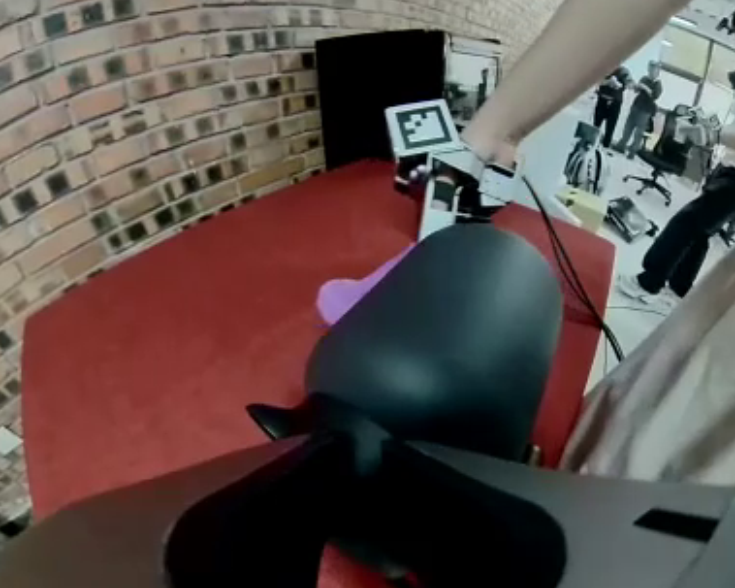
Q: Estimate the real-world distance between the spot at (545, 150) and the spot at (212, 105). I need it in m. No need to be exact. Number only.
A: 1.51
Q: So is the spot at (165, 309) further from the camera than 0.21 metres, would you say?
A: yes
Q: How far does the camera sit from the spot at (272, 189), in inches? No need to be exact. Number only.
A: 33
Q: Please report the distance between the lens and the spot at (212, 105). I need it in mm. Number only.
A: 573
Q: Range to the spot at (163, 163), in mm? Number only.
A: 559
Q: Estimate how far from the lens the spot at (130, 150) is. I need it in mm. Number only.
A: 485
